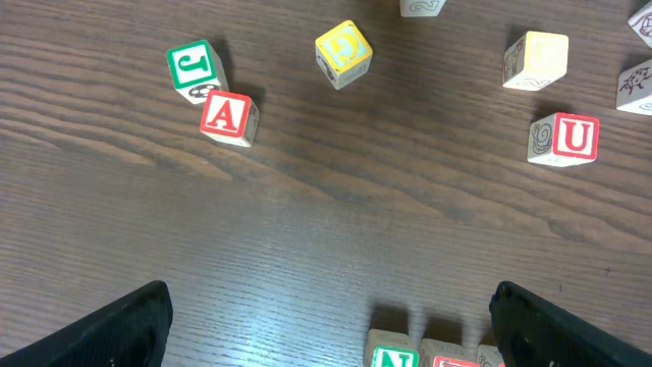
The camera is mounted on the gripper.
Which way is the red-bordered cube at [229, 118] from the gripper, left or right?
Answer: I'd say left.
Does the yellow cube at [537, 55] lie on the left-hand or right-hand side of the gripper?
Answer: The answer is right.
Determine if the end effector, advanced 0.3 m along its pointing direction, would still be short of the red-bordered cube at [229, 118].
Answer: Nope.
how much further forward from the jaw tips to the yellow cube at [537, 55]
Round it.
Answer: About 17 cm.
